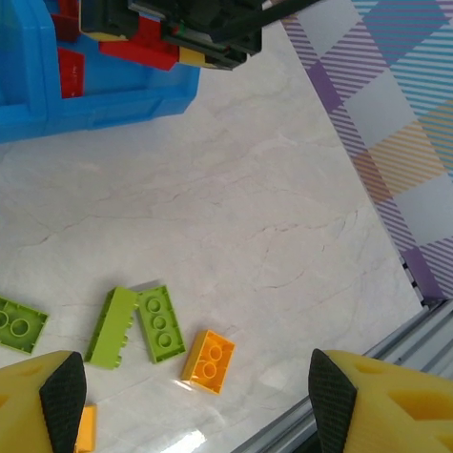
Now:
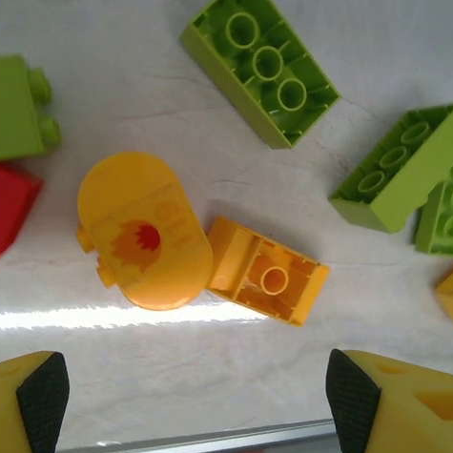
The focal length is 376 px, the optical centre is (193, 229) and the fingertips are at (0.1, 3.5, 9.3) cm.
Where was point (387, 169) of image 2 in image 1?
[97, 333]
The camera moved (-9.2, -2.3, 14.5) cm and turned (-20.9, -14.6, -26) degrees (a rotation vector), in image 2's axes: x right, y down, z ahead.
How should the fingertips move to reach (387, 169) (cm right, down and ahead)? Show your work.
In image 1: (97, 333)
Lens distortion: small
Without the rotation = (97, 333) rotated by (20.9, 14.6, 26) degrees = (190, 167)
Parallax in x = 190 - 387 = -197 px
Pixels from centre = 190 - 193 = -3 px
Depth = (focal length * move right - pixels from centre * move ahead) / parallax = (376 * (-9.2) - (-3) * 14.5) / (-197) = (-3459.2 - (-43.5)) / (-197) = -3415.7 / (-197) = 17.3 cm
Right of the camera = (x - centre x) * depth / focal length = (387 - 193) * 17.3 / 376 = 8.9 cm
Down from the camera = (y - centre y) * depth / focal length = (169 - 229) * 17.3 / 376 = -2.8 cm
From the fingertips = (right, down, depth) - fingertips = (8.9, -2.8, 17.3) - (0.1, 3.5, 9.3) = (8.8, -6.3, 8.0) cm
Would the fingertips close on that exact spot? no
